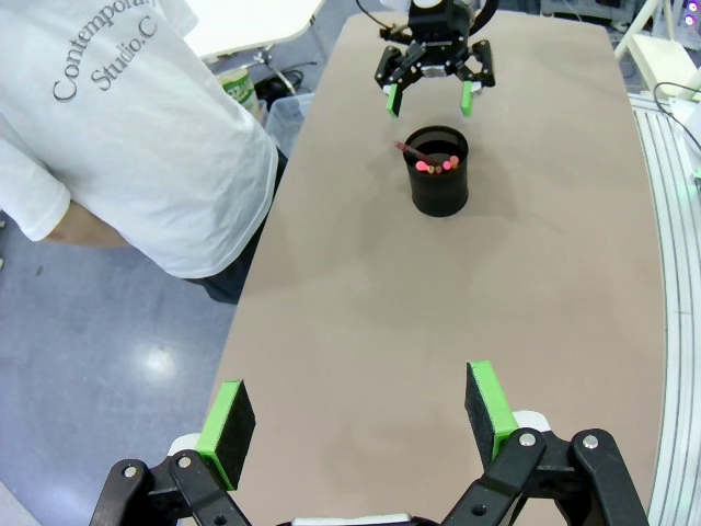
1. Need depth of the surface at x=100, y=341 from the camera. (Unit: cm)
181.1 centimetres
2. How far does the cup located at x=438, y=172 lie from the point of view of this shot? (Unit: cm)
45.7 centimetres
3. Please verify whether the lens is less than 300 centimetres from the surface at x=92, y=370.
Yes
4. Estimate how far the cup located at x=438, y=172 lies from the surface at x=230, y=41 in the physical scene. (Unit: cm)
79.8 centimetres
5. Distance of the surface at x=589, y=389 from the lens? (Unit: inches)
16.1 inches
